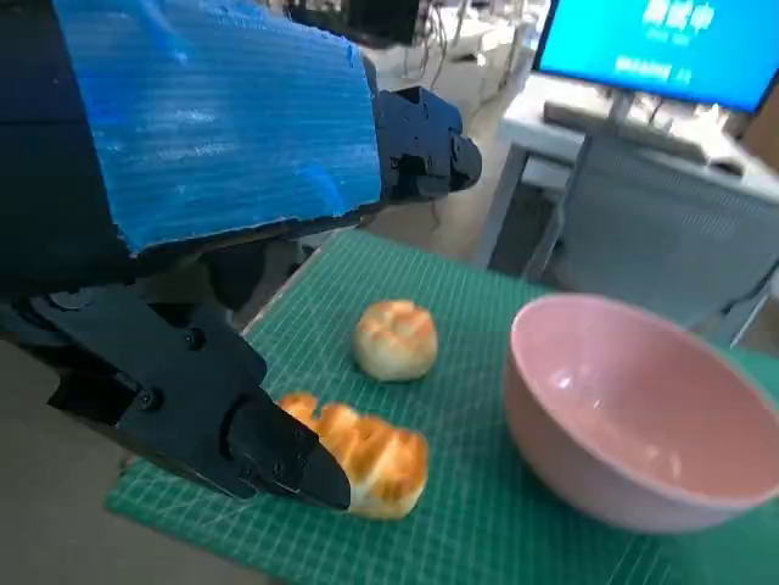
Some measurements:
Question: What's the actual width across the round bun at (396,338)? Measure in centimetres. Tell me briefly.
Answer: Approximately 7.1 centimetres.

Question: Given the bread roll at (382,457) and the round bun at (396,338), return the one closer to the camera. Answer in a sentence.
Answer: The nearer one is the bread roll.

